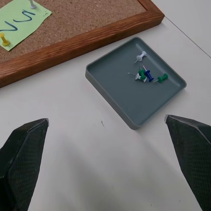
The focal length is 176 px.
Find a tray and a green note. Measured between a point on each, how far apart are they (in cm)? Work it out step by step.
Tray: at (115, 94), depth ≈ 20.1 cm
Green note: at (13, 22), depth ≈ 20.6 cm
Difference in the image plane ≈ 14.8 cm
Depth difference = 20.6 - 20.1 = 0.5 cm
Straight-line distance = sqrt(difference in the image plane^2 + depth difference^2) = sqrt(14.8^2 + 0.5^2) = 14.8 cm
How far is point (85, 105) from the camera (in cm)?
19.2
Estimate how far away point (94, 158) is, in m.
0.171
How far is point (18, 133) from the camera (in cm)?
7.5
